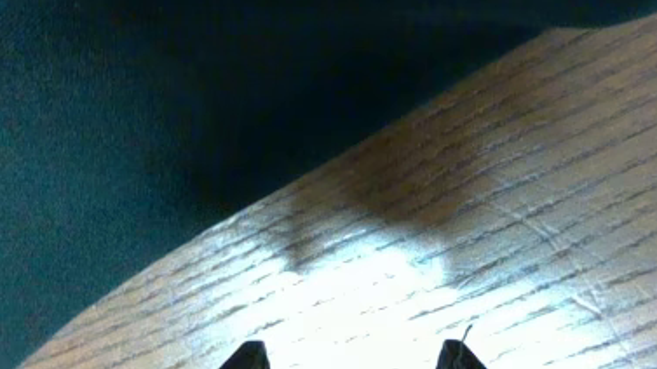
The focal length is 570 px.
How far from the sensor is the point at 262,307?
0.119 meters

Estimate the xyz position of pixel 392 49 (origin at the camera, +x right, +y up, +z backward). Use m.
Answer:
(0.011, 0.023, -0.098)

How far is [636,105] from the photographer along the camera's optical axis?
9.5 cm

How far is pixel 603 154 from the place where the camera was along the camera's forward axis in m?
0.099

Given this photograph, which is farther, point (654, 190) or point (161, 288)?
point (161, 288)

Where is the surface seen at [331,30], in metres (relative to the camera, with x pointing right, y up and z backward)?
(0.001, 0.026, -0.097)

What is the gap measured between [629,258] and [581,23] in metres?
0.045

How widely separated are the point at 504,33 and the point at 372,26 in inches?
0.88

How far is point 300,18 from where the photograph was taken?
96 millimetres

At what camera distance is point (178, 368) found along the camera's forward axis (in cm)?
12.7

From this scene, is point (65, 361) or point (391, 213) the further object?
point (65, 361)

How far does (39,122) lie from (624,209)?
11.0cm

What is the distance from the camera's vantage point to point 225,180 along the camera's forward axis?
0.360ft

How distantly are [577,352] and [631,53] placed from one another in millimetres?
59

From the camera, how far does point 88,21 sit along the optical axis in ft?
0.327

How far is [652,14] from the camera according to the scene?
0.297 ft

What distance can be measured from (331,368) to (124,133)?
0.209ft

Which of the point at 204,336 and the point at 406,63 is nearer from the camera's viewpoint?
the point at 406,63

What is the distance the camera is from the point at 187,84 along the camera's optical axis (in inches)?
4.06

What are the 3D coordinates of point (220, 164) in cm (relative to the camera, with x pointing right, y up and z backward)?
(-2.0, 0.4, -10.9)
